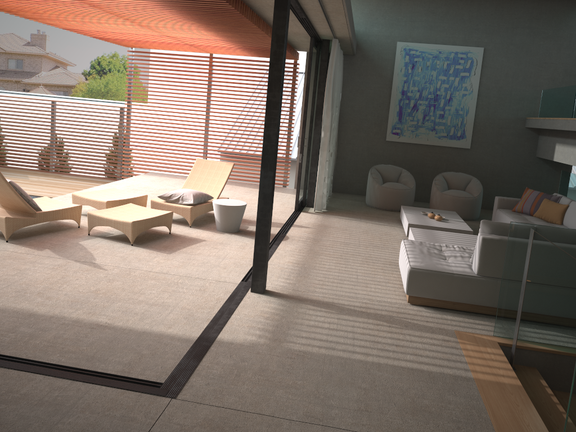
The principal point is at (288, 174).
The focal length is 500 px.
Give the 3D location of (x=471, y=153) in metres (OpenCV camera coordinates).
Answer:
(3.81, -0.44, 10.33)

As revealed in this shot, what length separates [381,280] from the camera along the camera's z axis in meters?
5.28

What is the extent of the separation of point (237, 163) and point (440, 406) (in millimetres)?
8574

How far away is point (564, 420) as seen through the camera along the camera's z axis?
331cm

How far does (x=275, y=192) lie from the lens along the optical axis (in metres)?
10.3

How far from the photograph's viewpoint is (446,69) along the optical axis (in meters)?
10.2

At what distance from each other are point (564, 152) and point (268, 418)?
794cm

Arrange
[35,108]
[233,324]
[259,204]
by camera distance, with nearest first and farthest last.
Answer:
[233,324]
[259,204]
[35,108]

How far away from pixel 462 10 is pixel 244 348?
8793mm

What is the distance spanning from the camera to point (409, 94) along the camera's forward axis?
10353 mm

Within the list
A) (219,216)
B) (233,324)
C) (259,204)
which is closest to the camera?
(233,324)

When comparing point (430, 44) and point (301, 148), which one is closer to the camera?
point (301, 148)

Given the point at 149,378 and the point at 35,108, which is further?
the point at 35,108

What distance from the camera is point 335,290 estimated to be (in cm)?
488

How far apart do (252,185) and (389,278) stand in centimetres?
592

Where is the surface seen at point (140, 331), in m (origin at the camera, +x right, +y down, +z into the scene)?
(-1.10, 1.18, 3.71)

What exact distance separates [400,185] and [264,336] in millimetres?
6094

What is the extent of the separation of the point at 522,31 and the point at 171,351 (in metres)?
9.39

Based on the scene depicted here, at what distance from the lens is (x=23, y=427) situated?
2528 mm

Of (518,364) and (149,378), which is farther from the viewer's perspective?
(518,364)

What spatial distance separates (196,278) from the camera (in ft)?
16.1

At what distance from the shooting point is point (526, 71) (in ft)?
32.7

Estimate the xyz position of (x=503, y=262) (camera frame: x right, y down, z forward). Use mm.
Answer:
(1936, 791, 4460)
